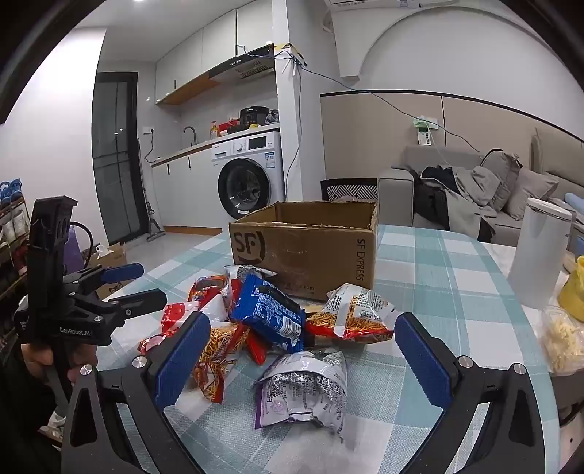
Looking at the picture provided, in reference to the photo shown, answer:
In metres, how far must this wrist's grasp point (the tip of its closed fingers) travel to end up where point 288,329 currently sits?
0.106

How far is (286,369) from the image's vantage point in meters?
0.175

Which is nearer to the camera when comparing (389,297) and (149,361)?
(149,361)

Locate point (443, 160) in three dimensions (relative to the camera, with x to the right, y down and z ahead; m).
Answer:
(1.247, -0.814, 1.578)

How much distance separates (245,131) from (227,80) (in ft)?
3.266

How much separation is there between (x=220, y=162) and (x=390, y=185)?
4.899ft

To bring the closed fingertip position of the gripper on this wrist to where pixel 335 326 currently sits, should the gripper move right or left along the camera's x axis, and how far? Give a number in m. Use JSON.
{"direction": "right", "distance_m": 0.034}

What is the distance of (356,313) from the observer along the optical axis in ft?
0.719

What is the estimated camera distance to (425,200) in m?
1.205

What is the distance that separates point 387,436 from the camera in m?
0.135

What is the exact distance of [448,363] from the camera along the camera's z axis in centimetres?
6.1

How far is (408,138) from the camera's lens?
175.1cm

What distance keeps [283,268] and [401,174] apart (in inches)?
56.46

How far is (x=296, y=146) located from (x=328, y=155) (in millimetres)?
618

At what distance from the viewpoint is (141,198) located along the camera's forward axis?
94.03 inches

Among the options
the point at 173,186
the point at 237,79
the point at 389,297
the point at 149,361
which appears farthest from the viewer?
the point at 173,186

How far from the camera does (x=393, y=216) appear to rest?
4.430 ft

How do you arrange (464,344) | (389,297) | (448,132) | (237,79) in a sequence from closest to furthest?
(464,344), (389,297), (448,132), (237,79)

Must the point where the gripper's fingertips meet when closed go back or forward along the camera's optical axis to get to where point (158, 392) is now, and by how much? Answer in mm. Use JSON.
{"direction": "back", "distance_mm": 78}

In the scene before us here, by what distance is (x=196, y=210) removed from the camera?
7.546 ft

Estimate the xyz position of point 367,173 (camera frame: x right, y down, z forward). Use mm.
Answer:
(655, -791, 2090)

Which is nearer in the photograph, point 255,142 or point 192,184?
point 255,142

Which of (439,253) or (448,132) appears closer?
(439,253)

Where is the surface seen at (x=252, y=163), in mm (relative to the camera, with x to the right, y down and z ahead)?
(-423, -741, 1741)

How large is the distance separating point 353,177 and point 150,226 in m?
2.667

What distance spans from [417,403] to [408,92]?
2.347 m

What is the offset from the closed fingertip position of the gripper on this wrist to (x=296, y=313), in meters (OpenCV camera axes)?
(-0.008, 0.033, 0.121)
